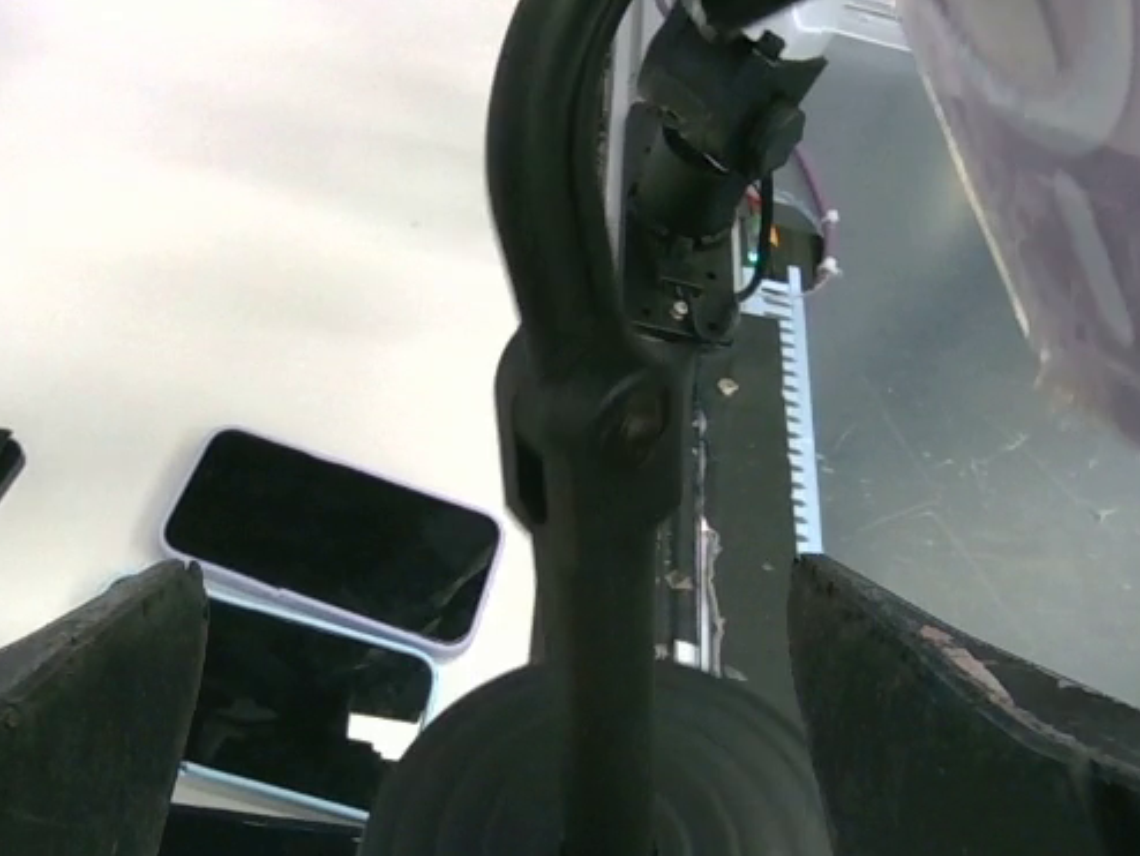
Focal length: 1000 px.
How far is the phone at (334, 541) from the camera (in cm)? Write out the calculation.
Real size ~ 14.6 cm
Opposite edges: (183, 491), (485, 592)
Size in the image = sqrt((485 - 183)**2 + (592 - 491)**2) = 318 px
Depth = focal length * real size / size in the image = 1000 * 14.6 / 318 = 45.9 cm
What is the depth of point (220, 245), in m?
0.548
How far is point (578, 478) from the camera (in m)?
0.112
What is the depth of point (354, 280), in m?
0.553
